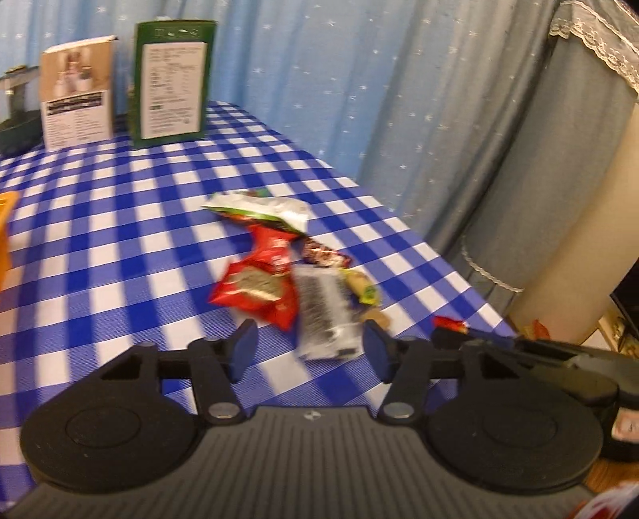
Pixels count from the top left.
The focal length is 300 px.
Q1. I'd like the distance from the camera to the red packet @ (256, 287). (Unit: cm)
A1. 21.6

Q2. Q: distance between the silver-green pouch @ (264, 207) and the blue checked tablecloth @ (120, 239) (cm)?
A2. 15.5

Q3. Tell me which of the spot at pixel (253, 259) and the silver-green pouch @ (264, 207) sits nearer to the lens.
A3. spot at pixel (253, 259)

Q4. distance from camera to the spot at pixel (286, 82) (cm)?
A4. 73.3

